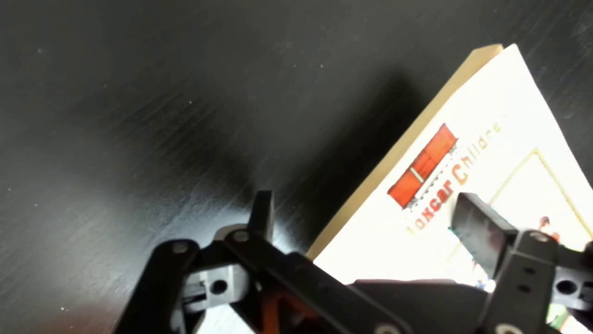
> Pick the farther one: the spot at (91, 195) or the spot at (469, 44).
the spot at (469, 44)
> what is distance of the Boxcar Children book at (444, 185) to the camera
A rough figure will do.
163 mm
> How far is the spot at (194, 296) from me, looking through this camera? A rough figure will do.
110 mm
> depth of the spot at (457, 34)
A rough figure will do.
204 mm
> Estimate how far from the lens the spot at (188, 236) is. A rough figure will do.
163 mm
